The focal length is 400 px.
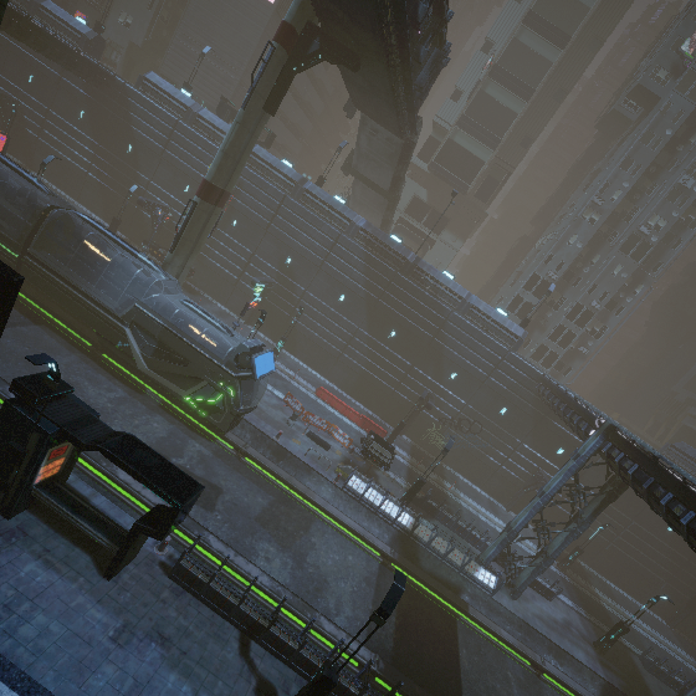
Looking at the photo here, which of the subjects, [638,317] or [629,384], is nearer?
[629,384]

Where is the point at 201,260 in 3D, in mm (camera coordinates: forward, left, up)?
(38753, 13800, 8203)

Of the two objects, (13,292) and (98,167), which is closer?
(13,292)

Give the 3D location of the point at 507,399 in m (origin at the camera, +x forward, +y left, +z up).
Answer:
(34.70, -14.25, -4.66)

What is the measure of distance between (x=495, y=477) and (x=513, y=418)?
6.01 m

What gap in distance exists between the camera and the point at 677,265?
242 feet

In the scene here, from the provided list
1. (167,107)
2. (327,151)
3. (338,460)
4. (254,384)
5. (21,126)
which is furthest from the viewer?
(327,151)

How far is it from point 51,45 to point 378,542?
43.0m

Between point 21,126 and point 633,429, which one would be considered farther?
point 633,429

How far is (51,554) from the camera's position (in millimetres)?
11664

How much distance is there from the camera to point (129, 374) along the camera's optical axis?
22842 millimetres

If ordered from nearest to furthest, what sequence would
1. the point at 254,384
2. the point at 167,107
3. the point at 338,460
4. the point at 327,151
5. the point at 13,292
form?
the point at 13,292, the point at 254,384, the point at 338,460, the point at 167,107, the point at 327,151

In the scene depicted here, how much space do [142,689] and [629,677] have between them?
94.3 ft

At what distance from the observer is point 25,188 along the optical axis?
23638mm

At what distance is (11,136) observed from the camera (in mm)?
41240

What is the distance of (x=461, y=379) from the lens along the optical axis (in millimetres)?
35489

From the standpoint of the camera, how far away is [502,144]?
4973cm

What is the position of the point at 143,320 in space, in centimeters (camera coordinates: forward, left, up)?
(2102, 1052, 138)

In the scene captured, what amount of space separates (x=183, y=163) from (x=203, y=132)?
3.30 meters

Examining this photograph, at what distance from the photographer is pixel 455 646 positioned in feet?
61.8

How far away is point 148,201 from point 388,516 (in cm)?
3248

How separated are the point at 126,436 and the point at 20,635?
515 cm

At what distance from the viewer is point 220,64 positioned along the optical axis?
47015 mm
